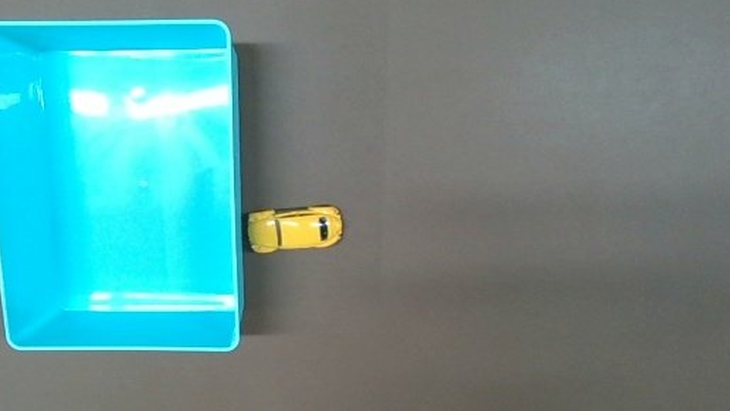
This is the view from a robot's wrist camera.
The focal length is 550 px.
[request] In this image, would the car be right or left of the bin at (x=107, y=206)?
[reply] right
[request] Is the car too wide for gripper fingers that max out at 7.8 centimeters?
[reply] nope
